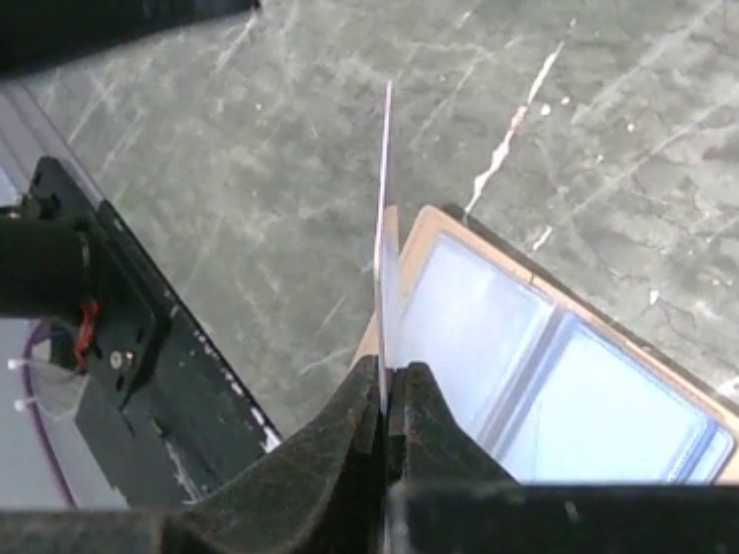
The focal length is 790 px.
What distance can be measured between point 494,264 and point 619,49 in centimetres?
8.8

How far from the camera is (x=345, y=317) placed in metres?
0.357

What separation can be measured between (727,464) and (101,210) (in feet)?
1.351

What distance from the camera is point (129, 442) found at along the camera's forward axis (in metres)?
0.472

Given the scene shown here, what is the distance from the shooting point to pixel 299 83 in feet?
1.284

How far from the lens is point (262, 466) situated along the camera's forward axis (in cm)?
9.5

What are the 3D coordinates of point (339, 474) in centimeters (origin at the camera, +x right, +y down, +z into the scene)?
(-0.3, 2.2, 8.9)

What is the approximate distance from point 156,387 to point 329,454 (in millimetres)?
385

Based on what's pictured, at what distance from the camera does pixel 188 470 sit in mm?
430

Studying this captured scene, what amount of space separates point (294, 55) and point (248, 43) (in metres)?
0.041

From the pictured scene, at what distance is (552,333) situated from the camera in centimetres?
27.7

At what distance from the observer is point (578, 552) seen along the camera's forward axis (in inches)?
1.24

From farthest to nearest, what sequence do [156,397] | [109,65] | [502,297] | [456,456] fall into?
[109,65] > [156,397] > [502,297] > [456,456]

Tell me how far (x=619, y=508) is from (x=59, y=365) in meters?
0.543

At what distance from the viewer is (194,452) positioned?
0.429m

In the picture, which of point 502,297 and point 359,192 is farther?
point 359,192

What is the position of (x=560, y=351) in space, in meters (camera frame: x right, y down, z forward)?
(0.068, 0.026, 0.275)

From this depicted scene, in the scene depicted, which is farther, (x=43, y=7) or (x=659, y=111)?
(x=659, y=111)

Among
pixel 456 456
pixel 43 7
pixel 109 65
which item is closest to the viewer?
pixel 456 456

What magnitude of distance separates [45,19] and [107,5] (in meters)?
0.016

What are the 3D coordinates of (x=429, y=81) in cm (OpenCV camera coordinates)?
(2.6, -8.2, 33.1)

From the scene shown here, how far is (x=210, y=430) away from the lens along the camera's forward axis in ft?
1.383

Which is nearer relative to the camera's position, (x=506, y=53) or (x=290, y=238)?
(x=506, y=53)
